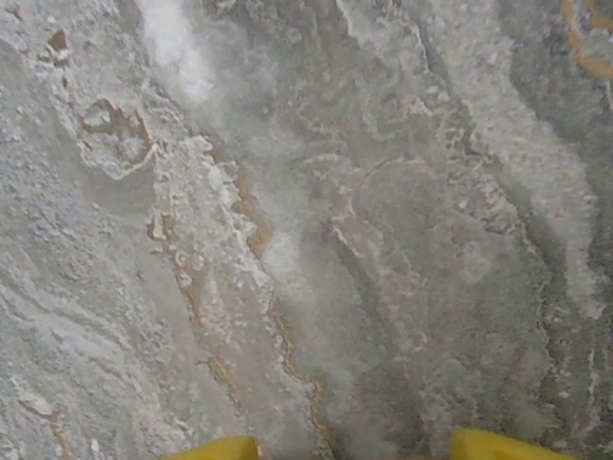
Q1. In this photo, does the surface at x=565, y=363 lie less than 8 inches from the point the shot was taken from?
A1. yes

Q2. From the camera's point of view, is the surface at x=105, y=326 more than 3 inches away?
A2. yes

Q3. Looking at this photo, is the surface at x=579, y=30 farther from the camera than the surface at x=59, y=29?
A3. no

